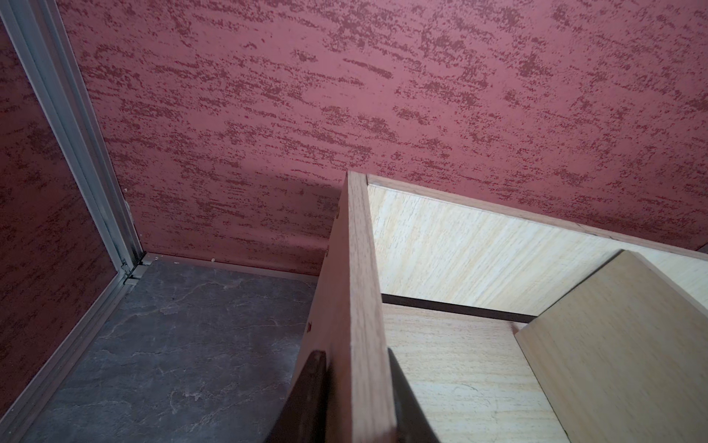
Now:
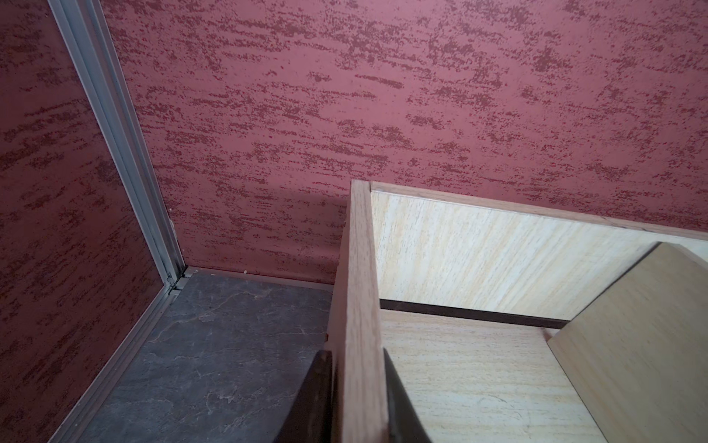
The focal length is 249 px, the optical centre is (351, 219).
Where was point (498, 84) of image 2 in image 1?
[484, 85]
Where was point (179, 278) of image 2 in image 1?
[136, 266]
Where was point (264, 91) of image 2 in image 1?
[242, 65]
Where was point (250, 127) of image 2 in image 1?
[224, 104]
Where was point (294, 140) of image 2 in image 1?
[273, 123]
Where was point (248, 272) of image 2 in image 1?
[216, 261]
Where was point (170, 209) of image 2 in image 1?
[126, 190]
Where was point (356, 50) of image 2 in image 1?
[346, 31]
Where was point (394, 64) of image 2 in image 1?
[385, 52]
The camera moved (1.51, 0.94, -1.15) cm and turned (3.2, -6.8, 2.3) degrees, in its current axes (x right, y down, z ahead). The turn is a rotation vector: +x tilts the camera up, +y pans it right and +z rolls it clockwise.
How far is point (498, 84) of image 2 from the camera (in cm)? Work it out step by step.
In image 1: (484, 85)
Lens distortion: small, but non-square pixels can throw off triangulation
Depth by eye ≈ 33.2 cm
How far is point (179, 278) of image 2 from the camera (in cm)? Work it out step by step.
In image 1: (136, 266)
Lens distortion: small
With the camera's turn undone = (136, 266) rotated by (-3.2, 6.8, -2.3) degrees = (183, 283)
Shift in y = 283 − 278 = 5 px, too small to triangulate
Depth by eye ≈ 52.0 cm
